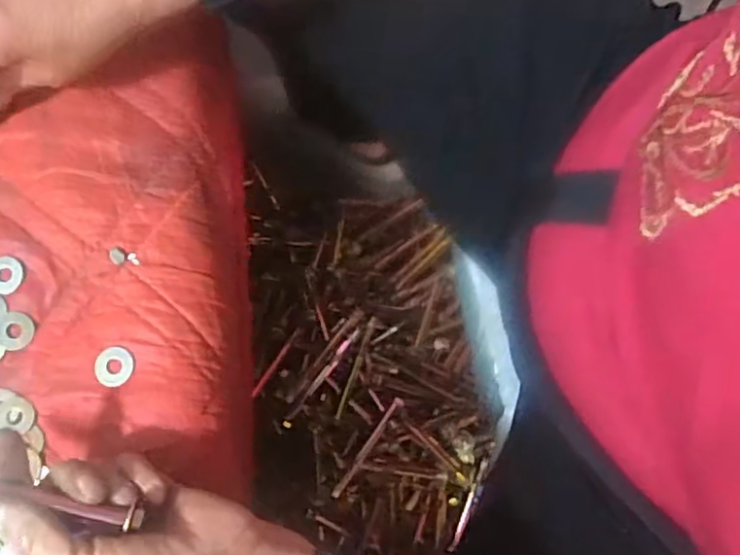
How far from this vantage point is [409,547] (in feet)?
2.401

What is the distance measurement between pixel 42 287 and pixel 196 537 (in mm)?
174

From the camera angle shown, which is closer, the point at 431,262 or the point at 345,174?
the point at 431,262

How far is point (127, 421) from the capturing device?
0.338 m

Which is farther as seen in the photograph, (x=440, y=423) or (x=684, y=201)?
(x=440, y=423)

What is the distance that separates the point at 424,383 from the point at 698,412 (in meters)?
0.357

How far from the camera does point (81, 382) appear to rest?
34.1 centimetres

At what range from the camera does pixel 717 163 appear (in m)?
0.268

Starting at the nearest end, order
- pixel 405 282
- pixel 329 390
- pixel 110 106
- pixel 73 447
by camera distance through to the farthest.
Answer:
pixel 73 447 → pixel 110 106 → pixel 329 390 → pixel 405 282

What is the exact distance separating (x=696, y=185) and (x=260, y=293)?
42.9 cm

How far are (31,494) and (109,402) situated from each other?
0.251 ft

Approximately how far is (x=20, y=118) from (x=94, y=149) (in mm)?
53

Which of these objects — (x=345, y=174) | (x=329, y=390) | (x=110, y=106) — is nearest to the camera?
(x=110, y=106)

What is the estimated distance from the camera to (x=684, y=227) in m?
0.290

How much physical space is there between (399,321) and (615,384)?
0.323 m

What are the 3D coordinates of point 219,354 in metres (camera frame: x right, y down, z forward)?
(-0.088, 0.044, 0.370)

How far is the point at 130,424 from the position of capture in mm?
337

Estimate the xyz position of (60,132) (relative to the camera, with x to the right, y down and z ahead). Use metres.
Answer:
(-0.183, -0.086, 0.365)

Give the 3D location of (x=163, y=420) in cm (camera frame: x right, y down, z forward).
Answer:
(-11.1, 7.7, 33.9)

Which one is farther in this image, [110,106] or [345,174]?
[345,174]

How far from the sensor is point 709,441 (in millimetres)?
300

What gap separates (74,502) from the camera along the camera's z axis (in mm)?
275

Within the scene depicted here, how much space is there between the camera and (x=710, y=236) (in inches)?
11.02
